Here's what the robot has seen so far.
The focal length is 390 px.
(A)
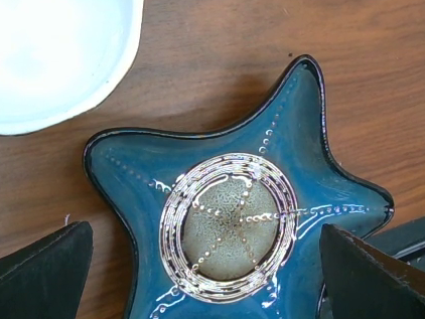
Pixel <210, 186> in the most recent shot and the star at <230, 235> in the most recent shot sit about 3.8 cm from each other.
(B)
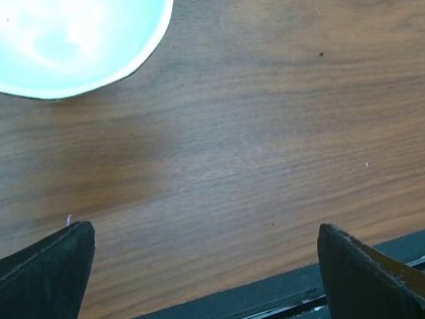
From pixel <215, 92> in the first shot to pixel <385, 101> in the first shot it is 15.0 cm.
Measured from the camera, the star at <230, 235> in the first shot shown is 26.8 cm away.
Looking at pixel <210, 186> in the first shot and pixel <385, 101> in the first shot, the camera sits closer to pixel <210, 186> in the first shot.
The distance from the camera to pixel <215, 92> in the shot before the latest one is 26.0 cm.
